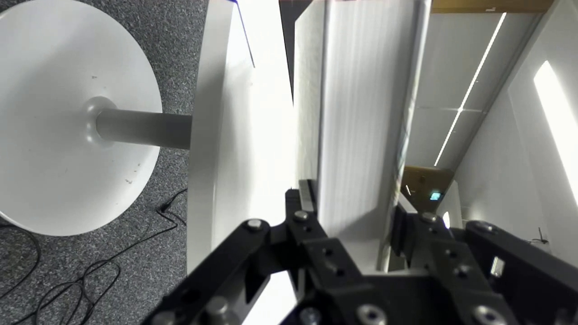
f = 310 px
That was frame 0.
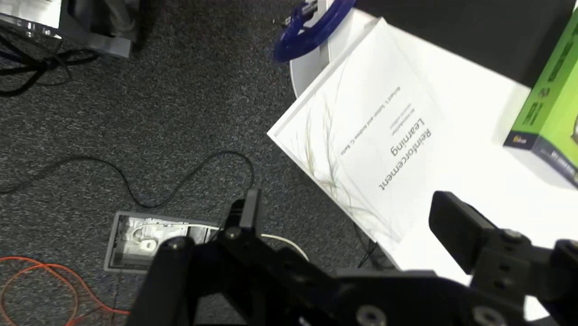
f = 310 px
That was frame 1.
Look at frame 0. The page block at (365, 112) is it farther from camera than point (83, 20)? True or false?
false
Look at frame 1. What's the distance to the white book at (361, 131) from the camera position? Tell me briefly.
About 1.2 ft.
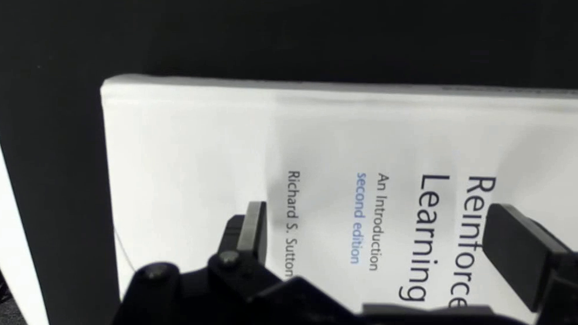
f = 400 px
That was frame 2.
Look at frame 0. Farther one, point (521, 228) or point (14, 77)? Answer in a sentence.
I think point (521, 228).
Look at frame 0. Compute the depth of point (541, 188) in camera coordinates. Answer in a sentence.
It's about 8.5 ft away.
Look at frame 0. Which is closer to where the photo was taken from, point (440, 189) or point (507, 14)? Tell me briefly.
Point (507, 14), it seems.
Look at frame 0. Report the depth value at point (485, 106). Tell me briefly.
16.9 ft.
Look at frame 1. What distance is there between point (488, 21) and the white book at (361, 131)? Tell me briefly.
About 0.9 ft.
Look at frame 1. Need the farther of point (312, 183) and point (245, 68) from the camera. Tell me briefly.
Point (312, 183), I'd say.
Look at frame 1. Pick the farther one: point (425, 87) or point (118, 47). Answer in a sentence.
My answer is point (118, 47).
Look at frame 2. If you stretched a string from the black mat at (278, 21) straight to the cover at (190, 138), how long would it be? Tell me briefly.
Looks like 0.2 ft.
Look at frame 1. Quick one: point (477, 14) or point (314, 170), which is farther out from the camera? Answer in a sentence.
It would be point (477, 14).
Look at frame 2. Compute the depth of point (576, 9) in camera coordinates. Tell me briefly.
0.6 ft or so.
